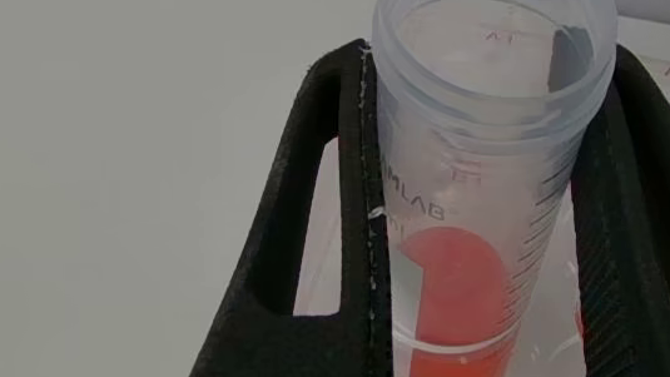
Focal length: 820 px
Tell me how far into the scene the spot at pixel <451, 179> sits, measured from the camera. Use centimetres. 12.6 centimetres.
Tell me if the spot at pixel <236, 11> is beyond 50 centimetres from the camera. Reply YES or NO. NO.
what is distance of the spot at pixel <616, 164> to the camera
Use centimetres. Depth: 11.1 centimetres.
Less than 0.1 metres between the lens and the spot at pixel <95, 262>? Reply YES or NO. NO.
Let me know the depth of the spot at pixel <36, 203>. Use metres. Approximately 0.235 metres.
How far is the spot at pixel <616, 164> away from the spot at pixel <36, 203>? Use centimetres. Straight line: 17.3 centimetres.
